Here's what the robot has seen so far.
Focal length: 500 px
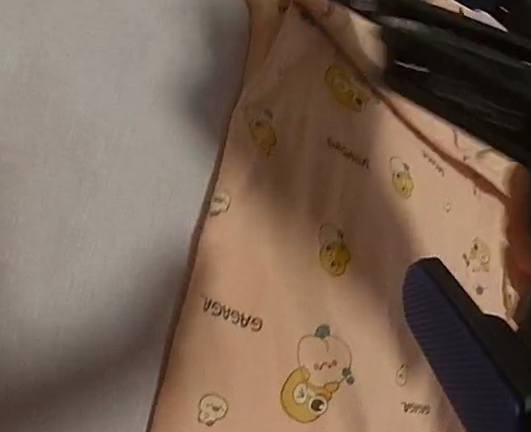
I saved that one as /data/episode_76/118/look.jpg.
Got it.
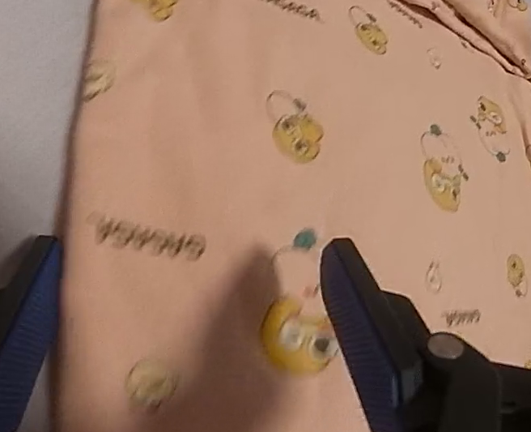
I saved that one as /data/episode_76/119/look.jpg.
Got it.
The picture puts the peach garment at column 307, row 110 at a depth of 17.5cm.
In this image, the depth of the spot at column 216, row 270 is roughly 13.5cm.
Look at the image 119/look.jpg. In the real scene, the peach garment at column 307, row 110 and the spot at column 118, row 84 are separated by 7.3cm, point to point.
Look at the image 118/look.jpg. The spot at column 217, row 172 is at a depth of 20.0cm.
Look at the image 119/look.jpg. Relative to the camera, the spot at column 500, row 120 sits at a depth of 28.8cm.
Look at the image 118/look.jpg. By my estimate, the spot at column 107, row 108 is 16.3cm from the camera.
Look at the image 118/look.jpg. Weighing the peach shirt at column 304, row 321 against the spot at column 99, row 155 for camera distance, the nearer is the spot at column 99, row 155.
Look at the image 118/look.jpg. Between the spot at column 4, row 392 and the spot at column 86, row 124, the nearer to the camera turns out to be the spot at column 4, row 392.
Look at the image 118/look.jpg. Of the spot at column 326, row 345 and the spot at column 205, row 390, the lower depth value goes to the spot at column 205, row 390.
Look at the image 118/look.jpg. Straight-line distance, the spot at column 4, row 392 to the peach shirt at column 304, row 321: 13.2cm.
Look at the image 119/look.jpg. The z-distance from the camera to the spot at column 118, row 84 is 12.8cm.
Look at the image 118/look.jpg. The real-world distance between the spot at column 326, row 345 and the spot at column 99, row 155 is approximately 13.6cm.
